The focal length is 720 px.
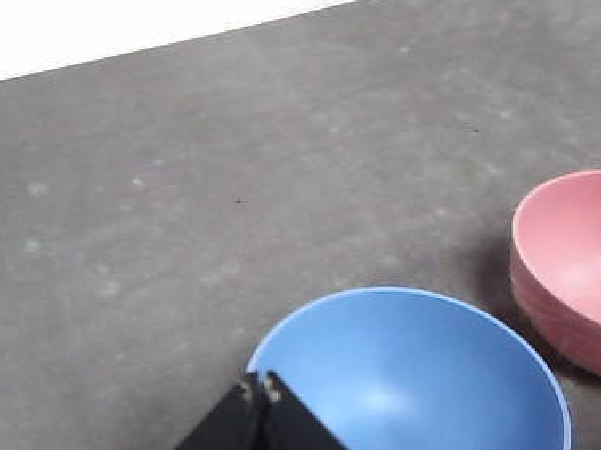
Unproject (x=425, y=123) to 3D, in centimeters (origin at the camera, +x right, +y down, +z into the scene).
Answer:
(11.4, -9.2, 67.4)

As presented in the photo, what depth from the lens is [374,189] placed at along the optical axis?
59.6 cm

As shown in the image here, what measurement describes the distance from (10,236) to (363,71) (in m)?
0.391

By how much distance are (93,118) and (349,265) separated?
31.0 cm

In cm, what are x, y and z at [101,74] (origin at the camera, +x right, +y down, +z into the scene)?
(-20.8, -15.8, 75.4)

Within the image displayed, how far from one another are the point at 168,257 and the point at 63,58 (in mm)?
342

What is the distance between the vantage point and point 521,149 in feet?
2.097

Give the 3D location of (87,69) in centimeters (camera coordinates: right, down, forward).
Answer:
(-22.6, -16.5, 76.4)

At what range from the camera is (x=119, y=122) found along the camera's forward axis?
2.234 ft

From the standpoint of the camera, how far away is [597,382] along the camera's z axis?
17.33 inches

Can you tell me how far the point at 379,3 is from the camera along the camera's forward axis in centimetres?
88.7

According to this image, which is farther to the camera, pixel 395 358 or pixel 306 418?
pixel 395 358

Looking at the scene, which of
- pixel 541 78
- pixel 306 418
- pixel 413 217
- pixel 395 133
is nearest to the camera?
pixel 306 418

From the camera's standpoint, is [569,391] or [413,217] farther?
[413,217]

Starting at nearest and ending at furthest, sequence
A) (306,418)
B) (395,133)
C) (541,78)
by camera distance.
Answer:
(306,418) < (395,133) < (541,78)

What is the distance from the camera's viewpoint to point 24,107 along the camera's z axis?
70.1 centimetres

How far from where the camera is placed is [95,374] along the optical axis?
44.5cm

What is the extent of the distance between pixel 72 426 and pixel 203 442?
13.63 inches

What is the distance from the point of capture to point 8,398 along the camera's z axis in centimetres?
42.9

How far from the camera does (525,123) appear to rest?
2.195ft

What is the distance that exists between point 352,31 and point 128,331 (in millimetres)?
488

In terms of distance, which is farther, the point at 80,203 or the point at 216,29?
the point at 216,29

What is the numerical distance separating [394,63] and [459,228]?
0.890 feet
